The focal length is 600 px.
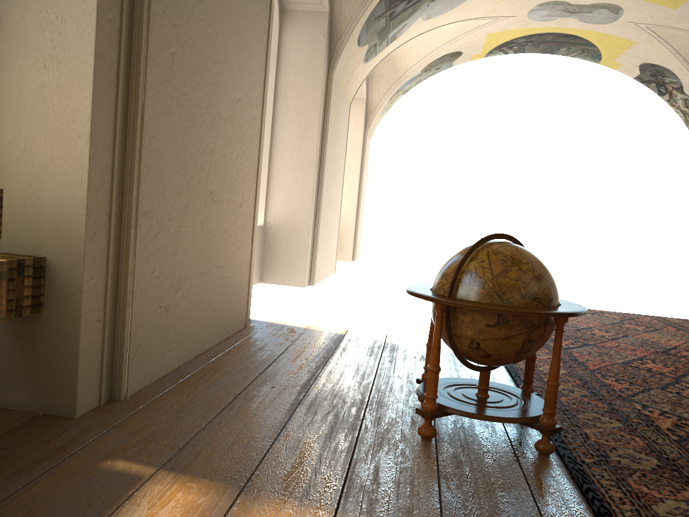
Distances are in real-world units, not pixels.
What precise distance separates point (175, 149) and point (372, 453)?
280cm

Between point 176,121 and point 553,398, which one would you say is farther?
point 176,121

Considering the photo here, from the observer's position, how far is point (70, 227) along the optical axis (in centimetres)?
378

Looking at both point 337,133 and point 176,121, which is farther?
point 337,133

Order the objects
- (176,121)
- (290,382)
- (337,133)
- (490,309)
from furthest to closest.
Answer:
1. (337,133)
2. (290,382)
3. (176,121)
4. (490,309)

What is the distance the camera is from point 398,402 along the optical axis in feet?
16.0

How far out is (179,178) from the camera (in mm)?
4920

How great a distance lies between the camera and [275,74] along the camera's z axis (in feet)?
37.2

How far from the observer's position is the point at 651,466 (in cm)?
388

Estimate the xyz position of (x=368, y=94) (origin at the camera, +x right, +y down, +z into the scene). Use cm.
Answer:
(76, -562, 1907)

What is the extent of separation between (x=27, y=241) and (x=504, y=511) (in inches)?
130

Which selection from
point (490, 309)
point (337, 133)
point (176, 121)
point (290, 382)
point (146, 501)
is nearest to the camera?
point (146, 501)

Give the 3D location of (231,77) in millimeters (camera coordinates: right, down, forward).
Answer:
(-1120, -1915, 5931)

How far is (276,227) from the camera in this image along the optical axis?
11.6m

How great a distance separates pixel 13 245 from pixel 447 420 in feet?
10.7

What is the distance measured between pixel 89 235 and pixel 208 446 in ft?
5.04

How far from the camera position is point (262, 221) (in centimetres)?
1158

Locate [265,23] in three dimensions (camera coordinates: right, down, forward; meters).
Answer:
(-0.91, -2.84, 6.88)

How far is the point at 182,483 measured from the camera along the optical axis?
3.11 meters

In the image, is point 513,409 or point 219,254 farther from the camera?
point 219,254

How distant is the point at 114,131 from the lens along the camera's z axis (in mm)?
3993

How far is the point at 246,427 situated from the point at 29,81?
2.60 metres

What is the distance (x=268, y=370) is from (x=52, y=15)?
10.6 ft
